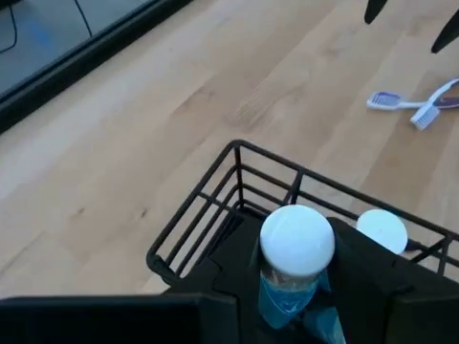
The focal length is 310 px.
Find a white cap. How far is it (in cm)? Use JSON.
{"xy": [295, 237], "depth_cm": 9.2}
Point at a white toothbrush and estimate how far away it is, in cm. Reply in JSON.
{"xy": [385, 100], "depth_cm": 29.8}
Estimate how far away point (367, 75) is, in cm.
33.2
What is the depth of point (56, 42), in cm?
167.5
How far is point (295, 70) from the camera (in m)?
0.334
